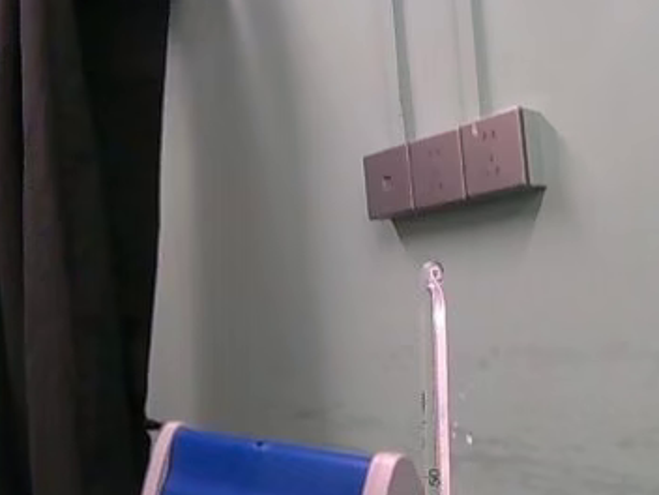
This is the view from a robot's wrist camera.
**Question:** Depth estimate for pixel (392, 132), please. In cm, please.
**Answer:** 100.2 cm.

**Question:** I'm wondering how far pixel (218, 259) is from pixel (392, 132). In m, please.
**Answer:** 0.505 m.

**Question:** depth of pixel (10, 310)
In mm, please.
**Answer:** 1074 mm.

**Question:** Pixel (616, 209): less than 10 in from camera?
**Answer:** No.

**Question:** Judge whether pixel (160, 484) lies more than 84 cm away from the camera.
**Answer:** No.

